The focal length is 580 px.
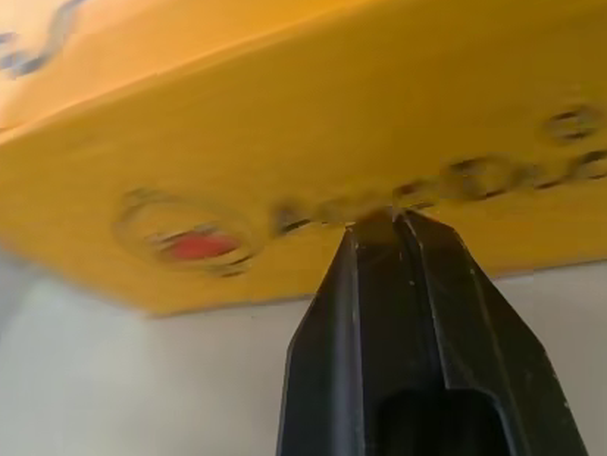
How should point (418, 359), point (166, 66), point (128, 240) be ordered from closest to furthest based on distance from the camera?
point (418, 359)
point (166, 66)
point (128, 240)

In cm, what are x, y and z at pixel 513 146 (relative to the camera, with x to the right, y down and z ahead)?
(3.1, -1.2, 8.3)

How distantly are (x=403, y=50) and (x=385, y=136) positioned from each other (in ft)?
0.051

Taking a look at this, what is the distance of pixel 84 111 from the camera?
0.093 metres

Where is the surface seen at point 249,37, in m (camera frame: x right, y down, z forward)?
(-0.007, -0.026, 0.078)

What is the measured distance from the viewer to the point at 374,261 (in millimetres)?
72

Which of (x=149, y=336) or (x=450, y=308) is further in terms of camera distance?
(x=149, y=336)

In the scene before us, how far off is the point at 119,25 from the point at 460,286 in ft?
0.232

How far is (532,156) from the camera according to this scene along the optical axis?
8.4 cm

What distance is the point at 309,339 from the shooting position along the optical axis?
0.069 metres

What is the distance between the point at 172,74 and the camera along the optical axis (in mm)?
84

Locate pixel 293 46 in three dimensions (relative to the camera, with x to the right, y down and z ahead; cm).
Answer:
(-0.1, -2.4, 7.6)

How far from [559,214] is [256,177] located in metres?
0.052

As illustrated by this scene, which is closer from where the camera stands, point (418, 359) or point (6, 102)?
point (418, 359)

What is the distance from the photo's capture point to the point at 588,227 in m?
0.098

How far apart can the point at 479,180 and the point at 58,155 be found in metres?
0.072

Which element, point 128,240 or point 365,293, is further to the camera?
point 128,240

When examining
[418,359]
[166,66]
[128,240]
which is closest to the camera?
[418,359]

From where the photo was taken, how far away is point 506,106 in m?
0.077

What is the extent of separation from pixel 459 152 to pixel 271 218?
0.130ft

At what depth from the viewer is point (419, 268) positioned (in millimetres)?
71

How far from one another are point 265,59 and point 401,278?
35mm

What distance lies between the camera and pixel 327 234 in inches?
4.37
